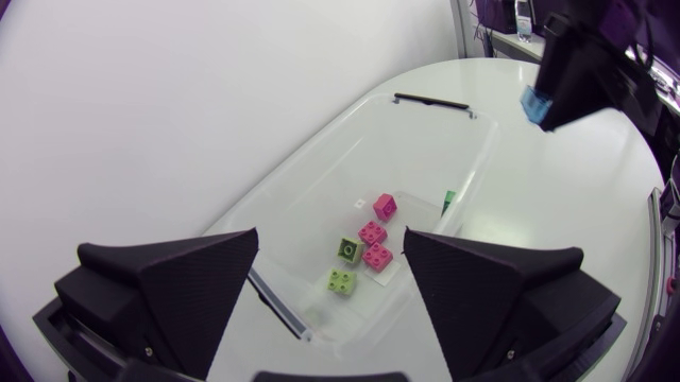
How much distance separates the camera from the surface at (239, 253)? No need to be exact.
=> I'd estimate 87 millimetres.
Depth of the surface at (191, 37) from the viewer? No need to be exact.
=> Around 369 millimetres.
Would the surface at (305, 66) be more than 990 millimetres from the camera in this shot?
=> No.
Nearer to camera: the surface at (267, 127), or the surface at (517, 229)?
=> The surface at (517, 229), it seems.
